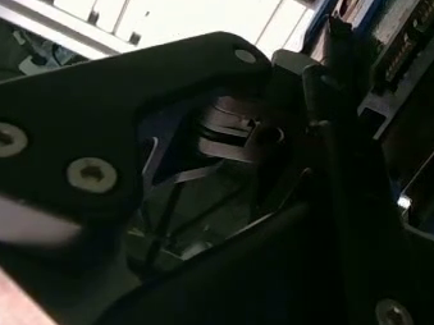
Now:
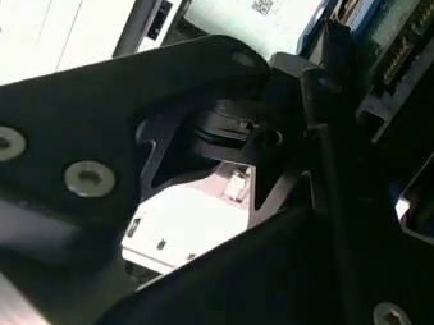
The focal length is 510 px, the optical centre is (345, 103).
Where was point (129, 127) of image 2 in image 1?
on the gripper
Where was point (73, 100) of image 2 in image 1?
on the gripper
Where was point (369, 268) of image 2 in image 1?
on the gripper
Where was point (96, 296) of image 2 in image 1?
on the gripper
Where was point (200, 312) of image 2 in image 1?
on the gripper
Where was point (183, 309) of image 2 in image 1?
on the gripper
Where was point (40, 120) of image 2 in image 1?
on the gripper
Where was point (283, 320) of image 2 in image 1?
on the gripper
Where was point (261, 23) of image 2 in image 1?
out of view
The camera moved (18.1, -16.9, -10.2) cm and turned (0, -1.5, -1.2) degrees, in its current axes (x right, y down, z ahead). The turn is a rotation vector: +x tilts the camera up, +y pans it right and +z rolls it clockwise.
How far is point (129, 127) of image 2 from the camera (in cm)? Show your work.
In image 1: it moves with the camera, so can't triangulate
Depth ≈ 7.9 cm
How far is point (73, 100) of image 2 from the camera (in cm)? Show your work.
In image 1: it moves with the camera, so can't triangulate
Depth ≈ 7.7 cm
